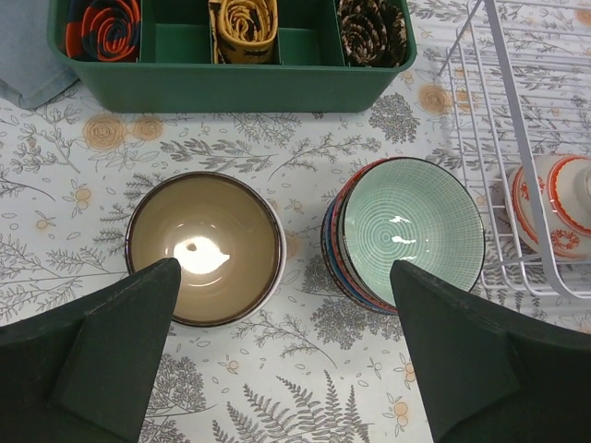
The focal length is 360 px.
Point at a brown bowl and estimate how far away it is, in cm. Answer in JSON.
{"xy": [201, 219], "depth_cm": 30.1}
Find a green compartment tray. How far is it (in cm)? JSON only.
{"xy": [175, 77], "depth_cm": 29.9}
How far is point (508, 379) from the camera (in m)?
0.072
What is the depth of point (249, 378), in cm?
31.2
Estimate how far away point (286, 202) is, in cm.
35.7
